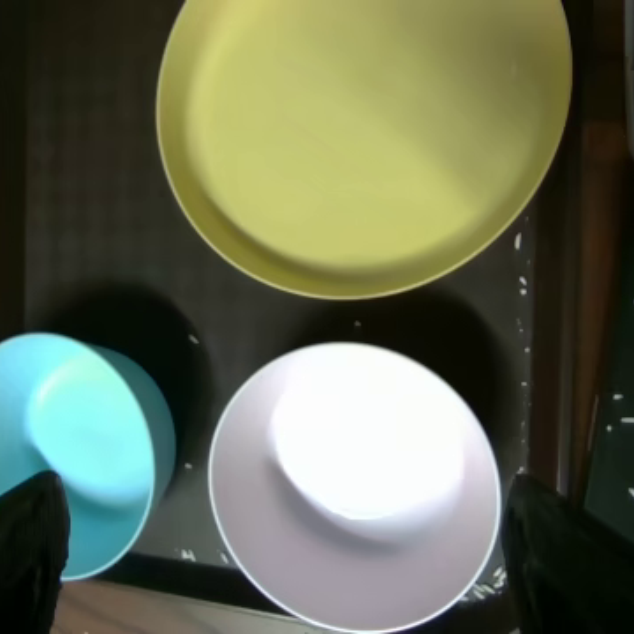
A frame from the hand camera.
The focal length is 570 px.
- Is the black tray at (104, 273) found on the right side of the jaws from the camera's view?
- No
- Determine the axial distance between the fingertips and the light blue bowl at (58, 411). Roughly is fine.
- Around 196 mm
- In which lateral direction, left or right, does the white bowl at (356, 495) sit relative to the gripper?
- Right
- Tell me which way, left or right, the TCP should go for the light blue bowl at (58, 411).
- Left
- Question for the scene: gripper goes 80 mm ahead in its facing direction — is the white bowl at (356, 495) still beyond it?
- Yes
- So how far away from us is the black tray at (104, 273) in this picture? Roughly is fine.
- Around 313 mm
